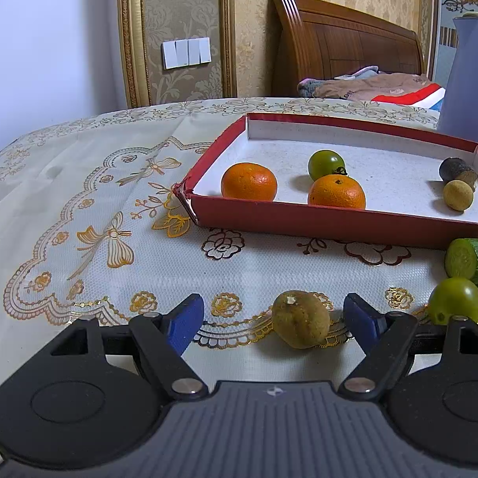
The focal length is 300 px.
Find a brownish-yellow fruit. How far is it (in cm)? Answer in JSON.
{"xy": [299, 317], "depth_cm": 13.1}
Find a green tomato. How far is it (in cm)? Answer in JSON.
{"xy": [456, 296], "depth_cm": 13.6}
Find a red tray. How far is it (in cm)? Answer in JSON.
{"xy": [393, 161], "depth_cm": 32.1}
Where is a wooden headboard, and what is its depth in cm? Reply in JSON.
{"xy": [326, 41], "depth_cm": 114.1}
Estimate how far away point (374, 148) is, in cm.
34.6
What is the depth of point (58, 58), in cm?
56.0
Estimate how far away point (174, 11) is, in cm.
67.9
